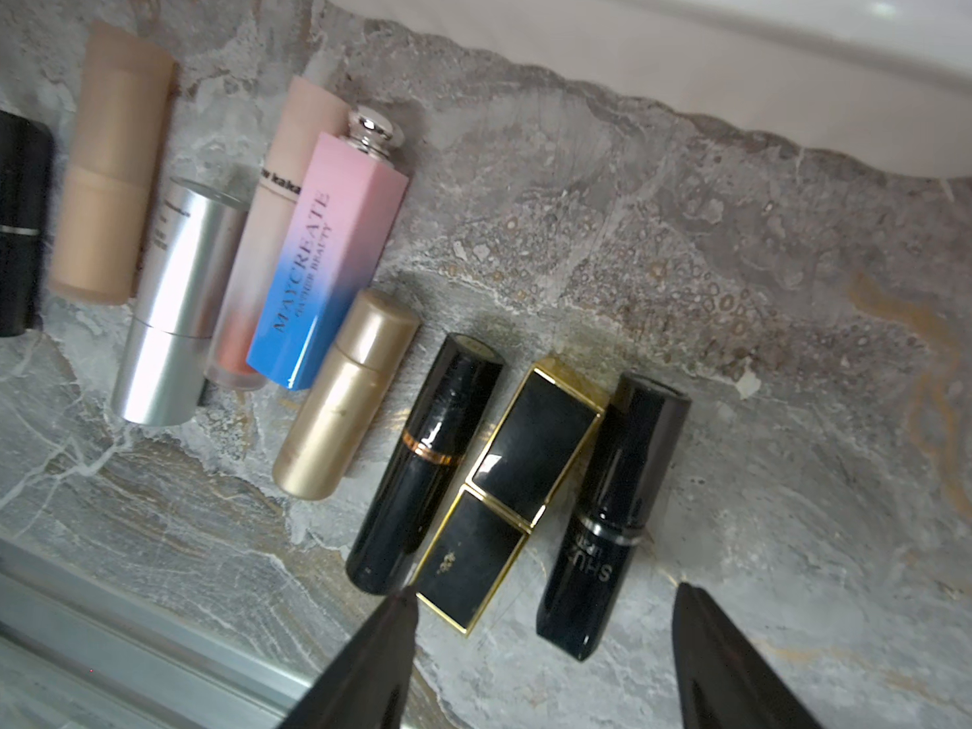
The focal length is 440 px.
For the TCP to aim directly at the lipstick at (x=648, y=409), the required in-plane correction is 0.025 meters to the right and 0.026 meters up.
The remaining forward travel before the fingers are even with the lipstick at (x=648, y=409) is 0.036 meters.
